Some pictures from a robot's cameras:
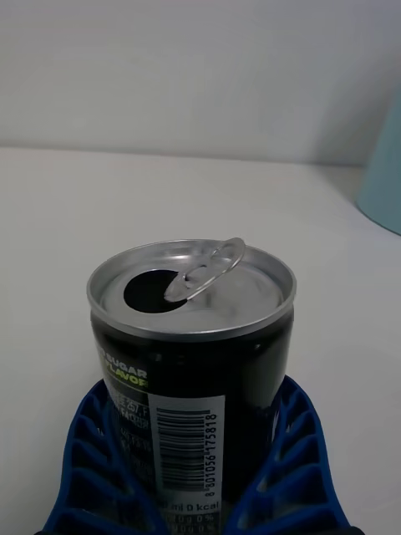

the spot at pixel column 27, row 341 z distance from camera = 192mm
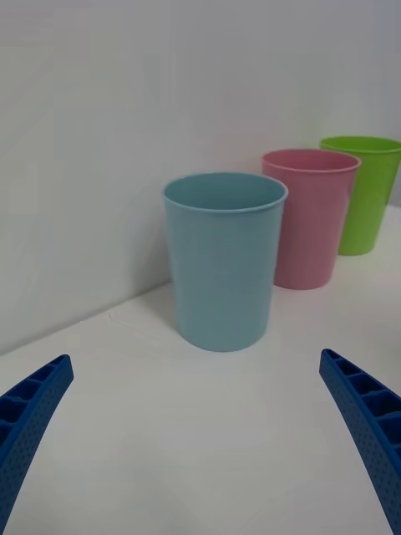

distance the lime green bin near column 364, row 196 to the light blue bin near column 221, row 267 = 403mm
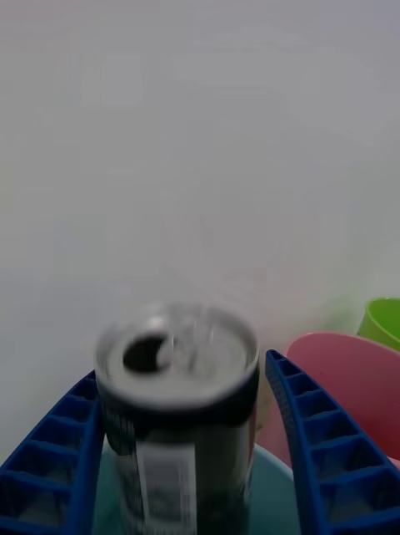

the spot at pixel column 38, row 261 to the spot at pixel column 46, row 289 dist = 21mm
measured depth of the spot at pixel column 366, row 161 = 358mm
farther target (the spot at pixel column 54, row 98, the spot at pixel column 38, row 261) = the spot at pixel column 38, row 261
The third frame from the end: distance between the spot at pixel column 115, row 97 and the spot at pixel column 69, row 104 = 58mm
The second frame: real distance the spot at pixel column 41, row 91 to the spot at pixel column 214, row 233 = 278mm
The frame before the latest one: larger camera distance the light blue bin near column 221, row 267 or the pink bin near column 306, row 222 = the pink bin
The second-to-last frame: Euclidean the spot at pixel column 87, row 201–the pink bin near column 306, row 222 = 351mm
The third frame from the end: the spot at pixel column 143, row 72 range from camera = 395mm
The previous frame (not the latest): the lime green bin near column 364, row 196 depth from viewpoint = 641mm
